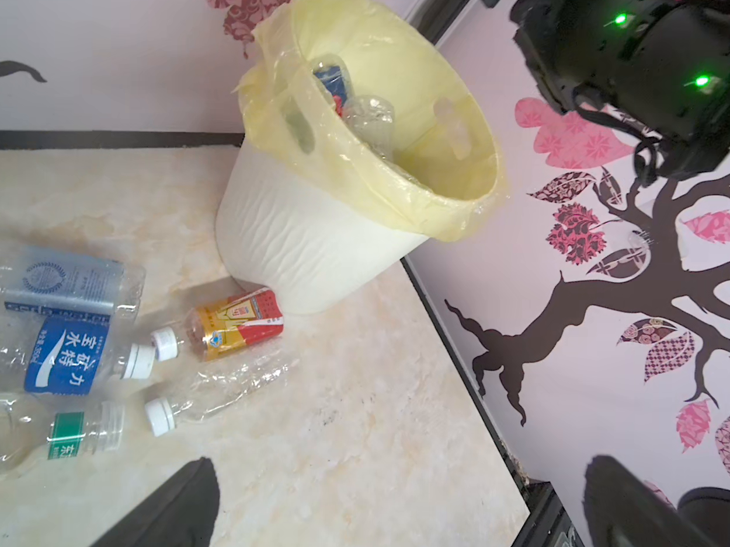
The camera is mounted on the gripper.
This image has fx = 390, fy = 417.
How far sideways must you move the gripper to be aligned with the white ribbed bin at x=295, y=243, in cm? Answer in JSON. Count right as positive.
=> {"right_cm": -10.3}
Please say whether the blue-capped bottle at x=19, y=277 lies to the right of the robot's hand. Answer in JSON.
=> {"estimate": false}
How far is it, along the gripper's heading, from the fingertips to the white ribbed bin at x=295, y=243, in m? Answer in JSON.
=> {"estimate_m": 0.318}
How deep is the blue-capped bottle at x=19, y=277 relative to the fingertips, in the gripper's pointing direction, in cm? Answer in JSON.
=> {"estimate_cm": 23.9}
